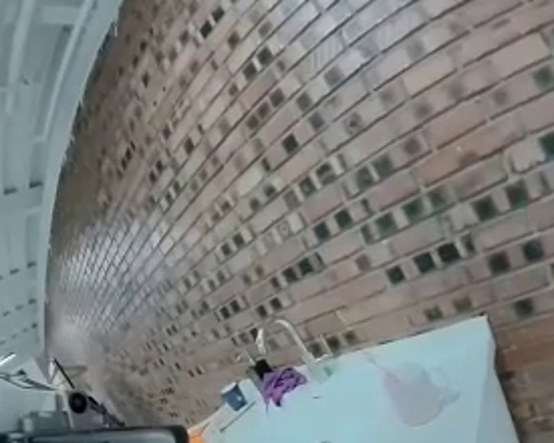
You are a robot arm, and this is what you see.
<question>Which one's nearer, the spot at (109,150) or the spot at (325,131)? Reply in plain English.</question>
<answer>The spot at (325,131) is closer to the camera.</answer>
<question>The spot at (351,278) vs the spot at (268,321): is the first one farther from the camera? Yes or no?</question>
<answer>no</answer>
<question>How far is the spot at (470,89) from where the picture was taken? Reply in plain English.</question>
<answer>Close to 54.4 cm.</answer>
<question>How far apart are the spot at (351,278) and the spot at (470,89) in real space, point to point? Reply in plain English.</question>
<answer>Around 52.5 cm, point to point.</answer>
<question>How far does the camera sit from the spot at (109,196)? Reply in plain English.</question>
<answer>Its depth is about 156.5 cm.</answer>
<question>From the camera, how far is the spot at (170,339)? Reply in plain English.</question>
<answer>The depth is 151.1 cm.</answer>
